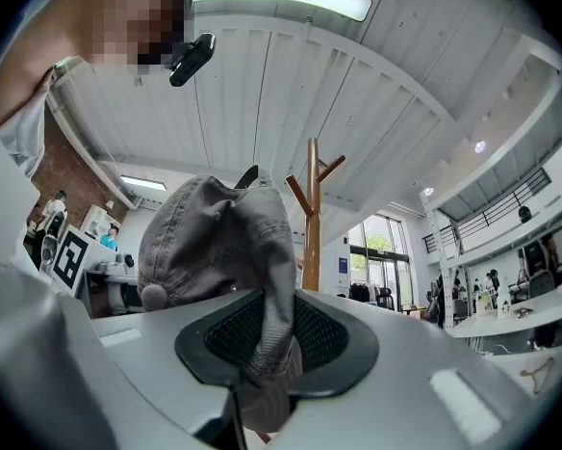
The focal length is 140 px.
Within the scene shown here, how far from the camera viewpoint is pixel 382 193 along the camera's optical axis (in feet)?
6.292

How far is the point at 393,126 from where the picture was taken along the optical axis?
1.200 m

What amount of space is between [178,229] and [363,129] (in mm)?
1927

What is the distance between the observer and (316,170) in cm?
36.3

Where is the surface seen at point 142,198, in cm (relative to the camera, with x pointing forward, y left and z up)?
(346.1, 433.3, 78.9)

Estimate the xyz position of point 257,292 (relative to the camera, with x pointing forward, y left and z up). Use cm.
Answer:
(10.1, 1.7, -5.0)

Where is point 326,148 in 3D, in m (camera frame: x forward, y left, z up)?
(1.649, -0.577, 0.949)

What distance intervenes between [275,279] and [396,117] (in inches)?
78.48

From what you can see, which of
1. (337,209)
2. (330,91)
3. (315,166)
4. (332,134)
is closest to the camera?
(315,166)

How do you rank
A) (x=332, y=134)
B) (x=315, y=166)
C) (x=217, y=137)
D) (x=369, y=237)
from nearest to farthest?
(x=315, y=166), (x=332, y=134), (x=217, y=137), (x=369, y=237)

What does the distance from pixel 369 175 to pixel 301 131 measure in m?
1.198

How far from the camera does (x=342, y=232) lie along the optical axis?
3.000 m

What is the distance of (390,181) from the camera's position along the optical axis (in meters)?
1.766

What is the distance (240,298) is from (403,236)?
24.223 feet

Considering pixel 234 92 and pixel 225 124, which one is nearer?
pixel 234 92

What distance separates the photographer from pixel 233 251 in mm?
122

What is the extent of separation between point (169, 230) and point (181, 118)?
220.3 centimetres

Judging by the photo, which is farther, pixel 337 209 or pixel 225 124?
pixel 337 209

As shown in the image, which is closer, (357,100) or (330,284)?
(357,100)

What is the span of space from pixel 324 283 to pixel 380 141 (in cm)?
334.7

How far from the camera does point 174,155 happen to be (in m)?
1.939

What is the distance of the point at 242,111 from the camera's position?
1.332m

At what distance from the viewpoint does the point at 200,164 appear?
83.01 inches
